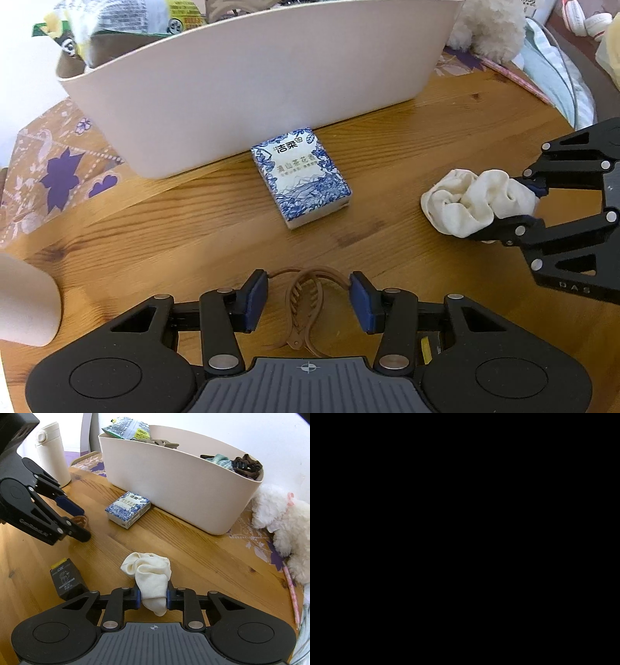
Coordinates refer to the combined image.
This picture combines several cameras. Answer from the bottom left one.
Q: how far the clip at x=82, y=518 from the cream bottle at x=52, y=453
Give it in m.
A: Close to 0.186m.
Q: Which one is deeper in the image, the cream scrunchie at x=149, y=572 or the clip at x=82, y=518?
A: the clip
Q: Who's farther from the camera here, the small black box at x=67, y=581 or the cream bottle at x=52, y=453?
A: The farther one is the cream bottle.
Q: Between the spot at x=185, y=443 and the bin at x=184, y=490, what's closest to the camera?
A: Should be the bin at x=184, y=490.
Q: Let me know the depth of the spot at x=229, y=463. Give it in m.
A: Its depth is about 0.158m.
